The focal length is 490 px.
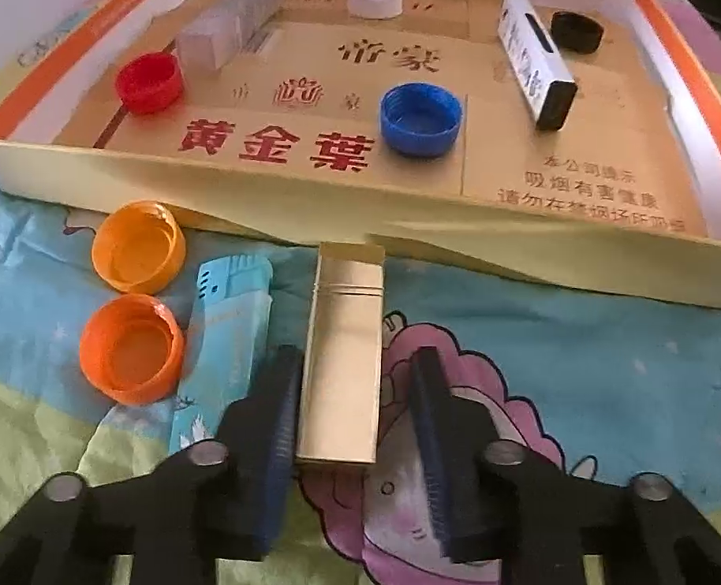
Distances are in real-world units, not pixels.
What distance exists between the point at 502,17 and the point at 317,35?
9.4cm

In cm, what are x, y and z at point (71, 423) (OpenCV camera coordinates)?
(-8.2, 4.0, 11.9)

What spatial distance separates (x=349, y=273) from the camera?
128 mm

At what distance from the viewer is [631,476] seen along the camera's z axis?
112 millimetres

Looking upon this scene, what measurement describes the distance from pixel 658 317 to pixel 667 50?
0.160 metres

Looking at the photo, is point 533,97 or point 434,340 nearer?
point 434,340

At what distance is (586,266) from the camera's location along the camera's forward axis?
0.132 m

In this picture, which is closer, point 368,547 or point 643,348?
point 368,547

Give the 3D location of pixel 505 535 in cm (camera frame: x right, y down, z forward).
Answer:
(2.3, 3.9, 6.9)

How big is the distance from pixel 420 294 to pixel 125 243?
0.095 metres

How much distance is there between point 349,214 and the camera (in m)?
0.133

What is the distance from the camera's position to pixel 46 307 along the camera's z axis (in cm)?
13.7

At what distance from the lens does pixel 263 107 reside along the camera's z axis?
0.187 meters

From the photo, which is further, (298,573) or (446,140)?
(446,140)

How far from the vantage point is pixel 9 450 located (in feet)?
0.368

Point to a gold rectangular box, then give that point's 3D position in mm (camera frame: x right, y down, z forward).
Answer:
(341,363), at (-5, 17, 115)

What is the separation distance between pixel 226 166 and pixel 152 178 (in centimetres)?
2.7

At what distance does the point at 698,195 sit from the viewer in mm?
166
